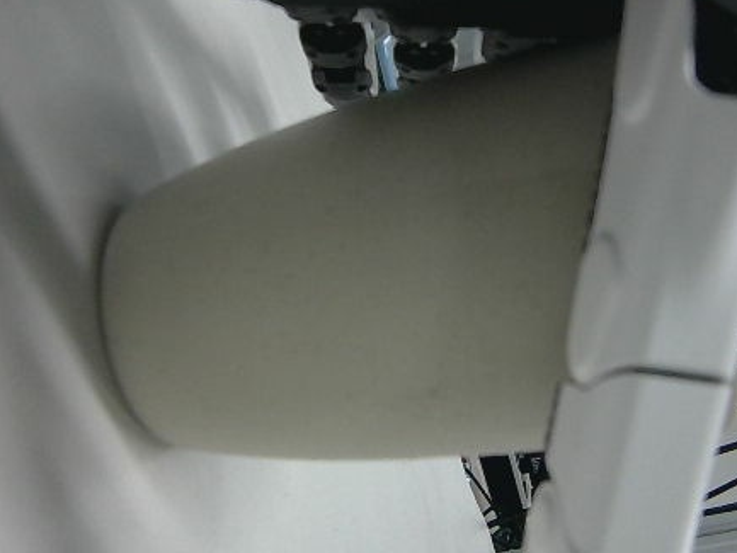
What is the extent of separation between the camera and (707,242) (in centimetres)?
7.4

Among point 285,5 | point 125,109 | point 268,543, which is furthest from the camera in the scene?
point 268,543

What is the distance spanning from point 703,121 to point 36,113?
0.116m

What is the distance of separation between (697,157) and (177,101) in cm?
16.1

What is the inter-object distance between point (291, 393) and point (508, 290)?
40 mm

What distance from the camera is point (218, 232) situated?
0.129 meters

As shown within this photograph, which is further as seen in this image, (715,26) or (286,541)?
(286,541)

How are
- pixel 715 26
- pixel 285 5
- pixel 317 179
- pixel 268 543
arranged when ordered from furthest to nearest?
pixel 268 543 → pixel 317 179 → pixel 285 5 → pixel 715 26

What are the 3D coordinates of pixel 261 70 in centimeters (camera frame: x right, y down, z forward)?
(-4.0, -7.6, 29.0)

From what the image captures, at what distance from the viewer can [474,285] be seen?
108mm

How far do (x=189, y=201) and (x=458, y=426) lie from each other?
2.34 inches

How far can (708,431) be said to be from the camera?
8.1 centimetres

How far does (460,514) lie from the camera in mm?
544

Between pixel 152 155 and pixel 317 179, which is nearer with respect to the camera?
pixel 317 179

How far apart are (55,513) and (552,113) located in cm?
9.6

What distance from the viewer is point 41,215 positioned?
5.43 inches

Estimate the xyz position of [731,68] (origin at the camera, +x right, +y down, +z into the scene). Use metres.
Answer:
(0.033, -0.019, 0.069)

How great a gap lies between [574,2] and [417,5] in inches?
0.75

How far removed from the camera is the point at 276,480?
0.728 feet

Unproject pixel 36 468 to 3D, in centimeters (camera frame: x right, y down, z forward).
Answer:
(-5.0, 2.9, 12.5)

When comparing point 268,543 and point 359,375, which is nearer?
point 359,375

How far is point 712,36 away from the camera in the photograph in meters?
0.069

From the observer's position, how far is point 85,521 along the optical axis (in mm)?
134
